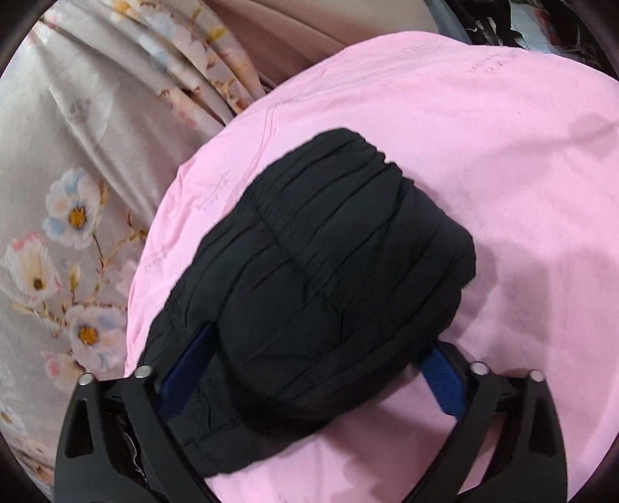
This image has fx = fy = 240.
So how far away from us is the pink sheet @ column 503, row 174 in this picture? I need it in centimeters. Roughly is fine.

11 cm

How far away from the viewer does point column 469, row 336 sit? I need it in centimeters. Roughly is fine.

10 cm

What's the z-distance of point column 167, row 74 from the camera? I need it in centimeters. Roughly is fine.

30 cm

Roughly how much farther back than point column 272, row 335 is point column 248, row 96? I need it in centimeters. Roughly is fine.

32 cm

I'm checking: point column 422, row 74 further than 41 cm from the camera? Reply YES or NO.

NO

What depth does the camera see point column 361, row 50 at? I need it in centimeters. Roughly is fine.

30 cm

